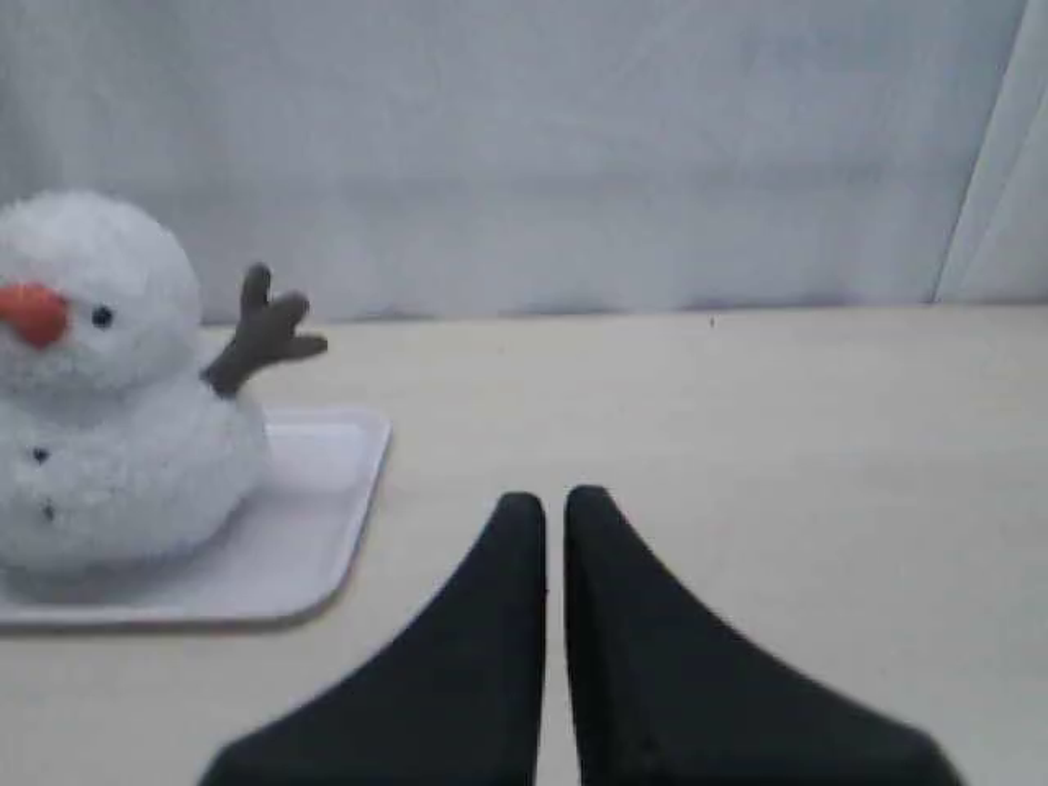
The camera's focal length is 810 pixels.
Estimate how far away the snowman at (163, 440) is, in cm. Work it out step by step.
Physical size: about 16.9 cm
Edge pixels: (163, 228), (163, 555)
Apparent size = 555 - 228 = 327 px
Distance from the camera = focal length * physical size / apparent size = 810 * 16.9 / 327 = 41.9 cm
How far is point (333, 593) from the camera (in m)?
0.425
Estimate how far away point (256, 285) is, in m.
0.435
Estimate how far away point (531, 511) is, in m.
0.108
